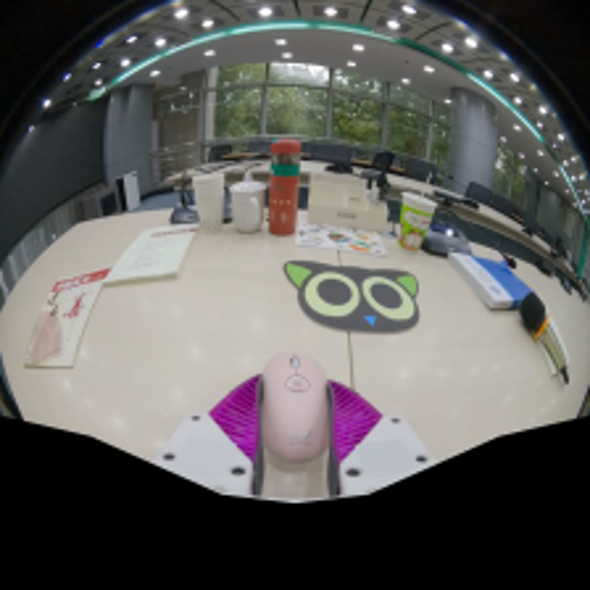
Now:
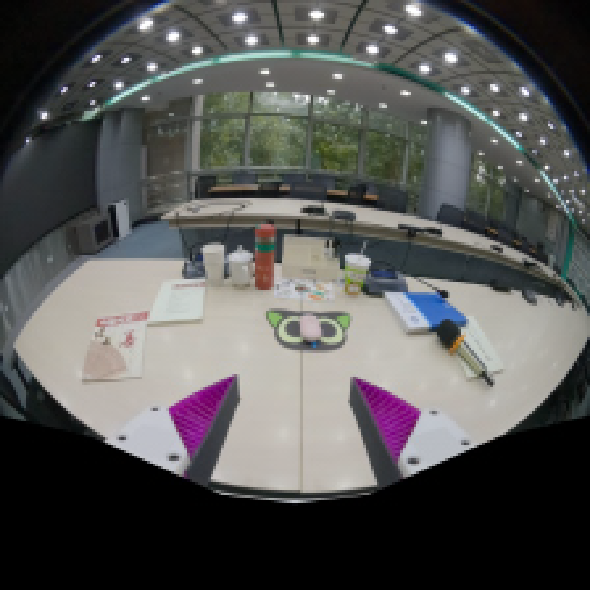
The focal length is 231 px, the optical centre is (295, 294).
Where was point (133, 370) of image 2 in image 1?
[66, 352]
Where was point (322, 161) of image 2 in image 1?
[344, 133]
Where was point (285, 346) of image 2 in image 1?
[319, 320]
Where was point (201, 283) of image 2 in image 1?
[191, 228]
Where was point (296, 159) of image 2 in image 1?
[315, 134]
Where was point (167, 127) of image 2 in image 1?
[179, 103]
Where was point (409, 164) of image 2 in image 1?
[432, 143]
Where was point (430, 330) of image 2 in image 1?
[512, 307]
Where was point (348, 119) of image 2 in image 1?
[370, 94]
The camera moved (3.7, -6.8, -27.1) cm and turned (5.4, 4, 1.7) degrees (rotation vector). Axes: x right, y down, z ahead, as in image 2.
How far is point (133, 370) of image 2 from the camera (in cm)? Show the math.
In image 1: (66, 352)
Lens distortion: too large to triangulate
Depth ≈ 43.5 cm
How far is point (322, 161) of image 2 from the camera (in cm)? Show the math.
In image 1: (344, 133)
Lens distortion: too large to triangulate
Depth ≈ 450.2 cm
